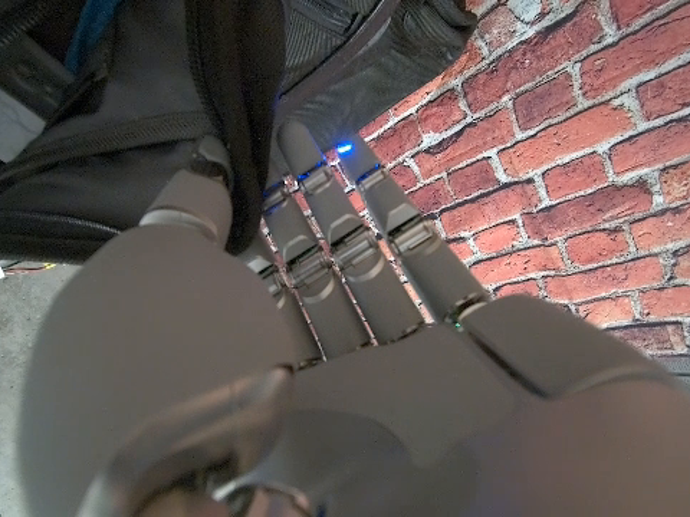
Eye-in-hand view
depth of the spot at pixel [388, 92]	34.5 centimetres
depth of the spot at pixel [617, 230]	62.9 centimetres
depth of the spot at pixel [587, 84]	55.3 centimetres
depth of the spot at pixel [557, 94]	57.1 centimetres
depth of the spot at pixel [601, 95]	55.3 centimetres
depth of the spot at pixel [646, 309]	66.6 centimetres
